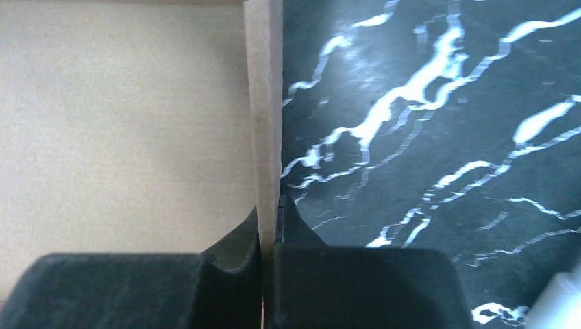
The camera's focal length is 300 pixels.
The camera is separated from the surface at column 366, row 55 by 13.1 cm.
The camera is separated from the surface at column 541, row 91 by 13.4 cm.
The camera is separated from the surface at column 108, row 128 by 14.5 cm.
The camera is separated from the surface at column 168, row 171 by 15.4 cm.
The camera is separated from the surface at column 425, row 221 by 16.3 cm.
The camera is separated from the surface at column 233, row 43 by 12.8 cm.
